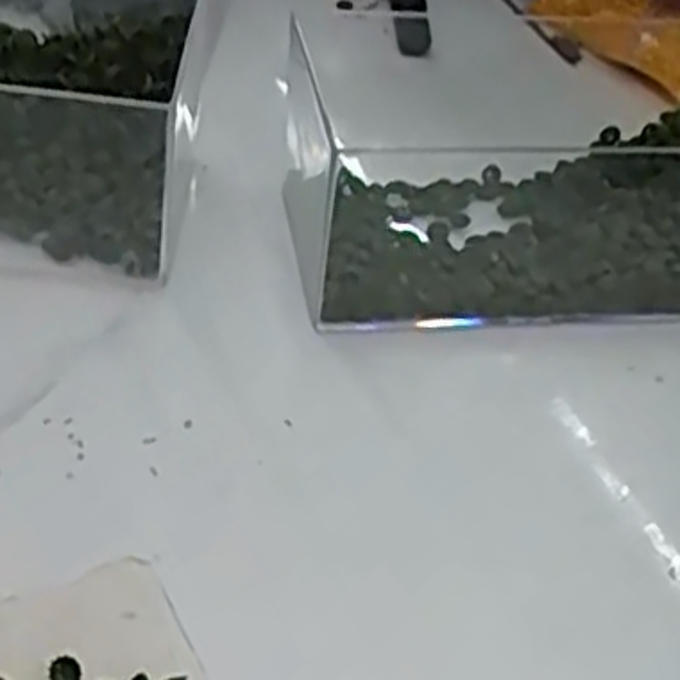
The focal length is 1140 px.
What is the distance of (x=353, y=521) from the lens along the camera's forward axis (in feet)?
1.054

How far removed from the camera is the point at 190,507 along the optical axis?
0.319 m

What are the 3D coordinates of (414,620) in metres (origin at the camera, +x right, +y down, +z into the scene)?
(0.020, 0.074, 0.302)

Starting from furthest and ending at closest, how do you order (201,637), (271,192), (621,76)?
(621,76) > (271,192) > (201,637)

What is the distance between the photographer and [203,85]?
47.6 centimetres

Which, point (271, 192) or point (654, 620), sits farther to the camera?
point (271, 192)

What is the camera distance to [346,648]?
29.1 centimetres

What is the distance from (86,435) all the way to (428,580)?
108 millimetres

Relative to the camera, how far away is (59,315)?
0.368 metres

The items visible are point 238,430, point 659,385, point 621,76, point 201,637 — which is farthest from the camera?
point 621,76

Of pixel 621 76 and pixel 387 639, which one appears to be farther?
pixel 621 76

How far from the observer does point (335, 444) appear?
1.121 ft

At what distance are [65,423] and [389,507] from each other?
9.9cm

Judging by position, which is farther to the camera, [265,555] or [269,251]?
[269,251]

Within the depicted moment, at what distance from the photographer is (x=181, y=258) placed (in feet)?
1.290

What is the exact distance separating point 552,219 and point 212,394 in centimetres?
14.9

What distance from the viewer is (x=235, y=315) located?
1.238 feet

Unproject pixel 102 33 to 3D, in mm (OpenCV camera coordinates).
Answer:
(-83, -107, 398)

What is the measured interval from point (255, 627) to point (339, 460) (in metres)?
0.063

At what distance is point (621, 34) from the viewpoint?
525 mm

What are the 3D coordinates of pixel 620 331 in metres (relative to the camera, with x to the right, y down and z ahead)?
(0.095, -0.003, 0.388)

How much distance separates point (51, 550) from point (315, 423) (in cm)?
8.8

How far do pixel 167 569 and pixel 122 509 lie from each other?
24 millimetres
